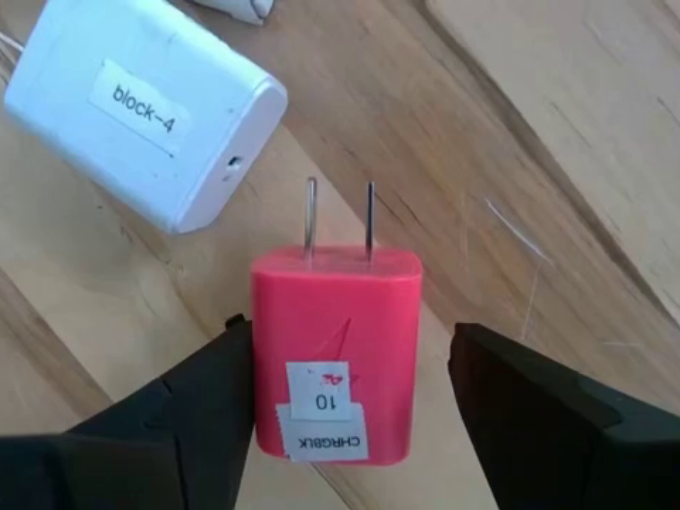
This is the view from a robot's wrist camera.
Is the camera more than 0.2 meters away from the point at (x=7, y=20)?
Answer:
no
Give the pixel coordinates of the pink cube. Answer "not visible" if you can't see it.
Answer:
(x=337, y=353)
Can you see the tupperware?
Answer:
no
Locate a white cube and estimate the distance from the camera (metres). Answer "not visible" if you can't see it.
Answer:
(x=146, y=121), 0.084 meters
